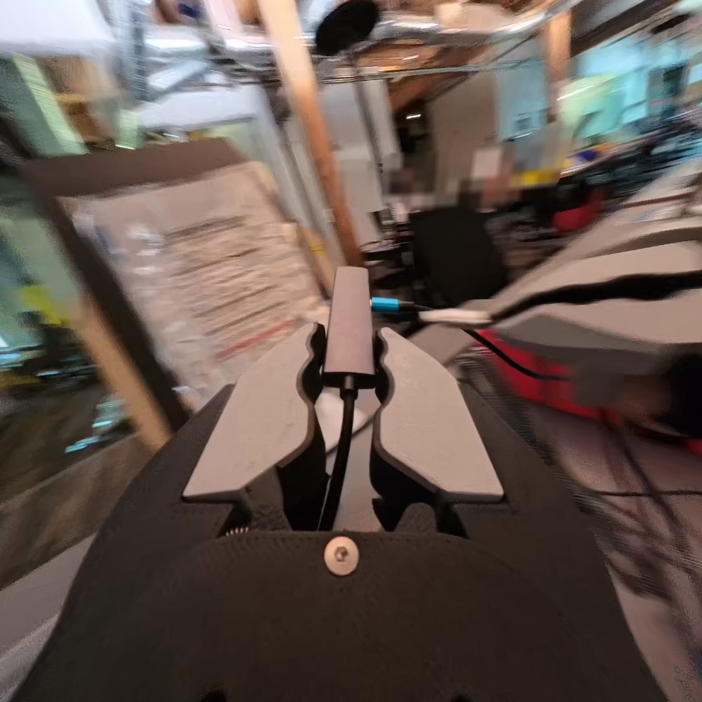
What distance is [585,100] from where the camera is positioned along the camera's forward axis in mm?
4871

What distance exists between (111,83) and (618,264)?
10.992 feet

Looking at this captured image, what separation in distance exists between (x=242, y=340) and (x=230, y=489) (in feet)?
1.196

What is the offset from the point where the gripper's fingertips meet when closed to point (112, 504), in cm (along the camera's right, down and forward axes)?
(-135.8, 88.5, 153.3)

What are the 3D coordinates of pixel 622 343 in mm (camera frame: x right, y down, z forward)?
(97, -3, 105)

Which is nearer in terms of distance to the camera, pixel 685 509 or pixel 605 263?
pixel 605 263

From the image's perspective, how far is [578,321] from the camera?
4.46 inches

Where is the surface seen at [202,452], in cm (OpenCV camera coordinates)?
(-3.6, 2.5, 7.2)

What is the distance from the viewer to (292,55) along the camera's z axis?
245.2 centimetres

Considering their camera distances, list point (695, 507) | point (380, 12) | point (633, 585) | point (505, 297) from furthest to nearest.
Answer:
point (380, 12), point (505, 297), point (695, 507), point (633, 585)

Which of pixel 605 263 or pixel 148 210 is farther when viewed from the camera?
pixel 148 210

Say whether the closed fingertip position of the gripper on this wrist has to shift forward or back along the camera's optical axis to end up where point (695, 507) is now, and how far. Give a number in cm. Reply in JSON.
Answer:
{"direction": "forward", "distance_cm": 13.0}

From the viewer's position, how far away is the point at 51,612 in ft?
1.194

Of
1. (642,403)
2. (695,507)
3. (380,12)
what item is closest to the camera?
(642,403)

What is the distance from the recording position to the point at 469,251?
3.619ft

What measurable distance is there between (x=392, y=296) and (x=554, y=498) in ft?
11.194

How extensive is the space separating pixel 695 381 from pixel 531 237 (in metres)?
4.980

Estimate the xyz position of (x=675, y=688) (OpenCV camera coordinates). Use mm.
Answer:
(209, 217, 190)

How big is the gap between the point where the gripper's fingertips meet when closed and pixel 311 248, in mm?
361

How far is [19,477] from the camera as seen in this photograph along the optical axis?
232.4 cm

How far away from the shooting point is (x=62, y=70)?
259.0cm

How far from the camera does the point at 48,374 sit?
172.78 inches

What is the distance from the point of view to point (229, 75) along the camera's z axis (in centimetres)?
318.4

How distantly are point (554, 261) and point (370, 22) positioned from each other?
1626mm

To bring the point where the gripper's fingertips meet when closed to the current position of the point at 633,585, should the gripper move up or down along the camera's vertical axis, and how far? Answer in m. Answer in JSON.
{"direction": "down", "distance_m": 0.199}

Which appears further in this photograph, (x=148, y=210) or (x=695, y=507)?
(x=148, y=210)

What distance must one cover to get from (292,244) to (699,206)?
1.210 m
